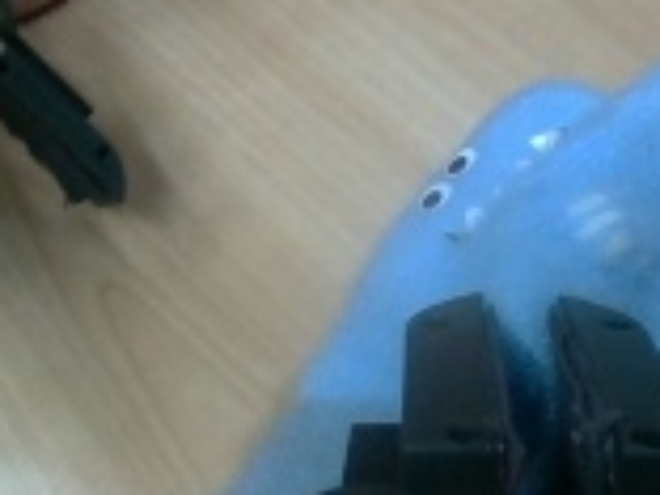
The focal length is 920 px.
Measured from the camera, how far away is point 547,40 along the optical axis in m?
0.25

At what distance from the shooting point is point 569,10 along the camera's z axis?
0.848 ft

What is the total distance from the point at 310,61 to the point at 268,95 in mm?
16

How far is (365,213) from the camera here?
0.753ft

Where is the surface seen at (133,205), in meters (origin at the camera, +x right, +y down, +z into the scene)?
(-0.049, -0.010, 0.243)

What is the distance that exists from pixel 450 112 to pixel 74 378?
4.52 inches

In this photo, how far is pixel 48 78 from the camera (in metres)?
0.22

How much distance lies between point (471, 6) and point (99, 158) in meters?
0.11

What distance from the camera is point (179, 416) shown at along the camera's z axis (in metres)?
0.20

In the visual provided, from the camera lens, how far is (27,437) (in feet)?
0.69

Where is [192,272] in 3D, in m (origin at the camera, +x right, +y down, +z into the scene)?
(-0.033, 0.007, 0.228)

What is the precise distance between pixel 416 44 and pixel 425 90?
1.8 cm

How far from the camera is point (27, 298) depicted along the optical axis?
23.2 cm

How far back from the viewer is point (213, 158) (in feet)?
0.81

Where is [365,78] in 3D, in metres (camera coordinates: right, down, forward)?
(0.011, -0.045, 0.256)

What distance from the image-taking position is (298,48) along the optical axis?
0.873 ft

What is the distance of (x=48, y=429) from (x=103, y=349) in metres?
0.02
